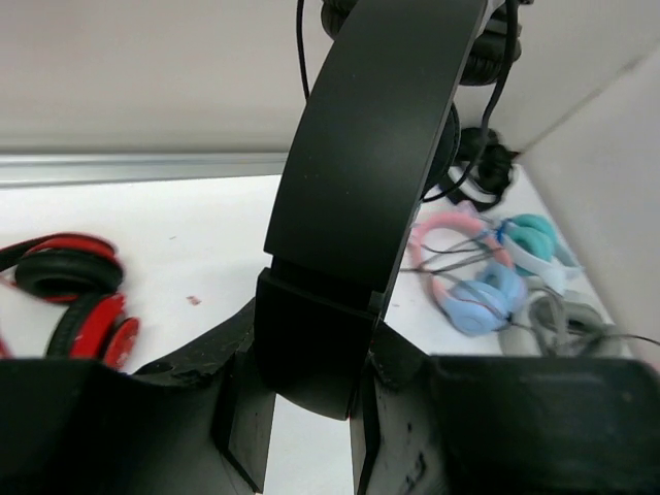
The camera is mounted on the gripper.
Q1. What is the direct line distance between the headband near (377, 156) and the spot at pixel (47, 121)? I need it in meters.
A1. Approximately 0.519 m

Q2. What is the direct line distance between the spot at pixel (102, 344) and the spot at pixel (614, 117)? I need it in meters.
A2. Approximately 0.925 m

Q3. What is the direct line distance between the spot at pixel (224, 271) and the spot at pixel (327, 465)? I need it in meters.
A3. Approximately 0.257 m

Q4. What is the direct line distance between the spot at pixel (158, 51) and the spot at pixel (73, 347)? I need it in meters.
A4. Approximately 0.306 m

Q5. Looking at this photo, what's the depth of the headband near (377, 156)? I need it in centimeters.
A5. Approximately 7.9 cm

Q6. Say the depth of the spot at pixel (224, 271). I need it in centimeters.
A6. Approximately 50.7 cm

